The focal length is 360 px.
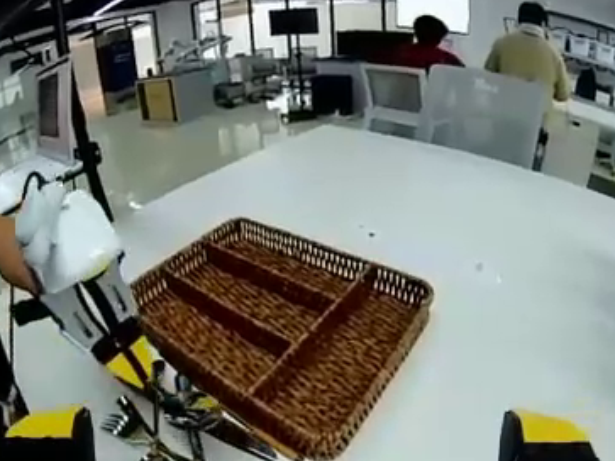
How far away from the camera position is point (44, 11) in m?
4.141

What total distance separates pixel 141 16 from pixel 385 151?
6861 millimetres

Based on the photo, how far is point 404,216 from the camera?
69.4 cm

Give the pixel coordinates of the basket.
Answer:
(282, 322)

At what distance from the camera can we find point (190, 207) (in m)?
0.778

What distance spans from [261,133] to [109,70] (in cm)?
370.8

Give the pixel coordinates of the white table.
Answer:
[493,302]

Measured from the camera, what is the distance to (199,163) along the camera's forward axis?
3453 mm

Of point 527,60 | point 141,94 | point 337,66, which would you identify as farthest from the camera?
point 141,94

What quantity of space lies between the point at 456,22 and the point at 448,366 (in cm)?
305.4

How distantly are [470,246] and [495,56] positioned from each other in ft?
6.499

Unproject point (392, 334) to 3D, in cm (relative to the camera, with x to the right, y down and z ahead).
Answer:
(10.8, 13.0, 42.8)

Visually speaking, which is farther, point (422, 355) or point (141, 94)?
point (141, 94)

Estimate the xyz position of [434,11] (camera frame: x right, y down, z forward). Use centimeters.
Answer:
(108.8, -188.1, 249.2)

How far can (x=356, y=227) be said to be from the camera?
66.0 cm

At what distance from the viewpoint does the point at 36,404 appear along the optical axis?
32.7 cm

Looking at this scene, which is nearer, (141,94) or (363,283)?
(363,283)

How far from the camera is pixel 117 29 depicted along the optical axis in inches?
204.88

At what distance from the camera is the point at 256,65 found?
5.564m
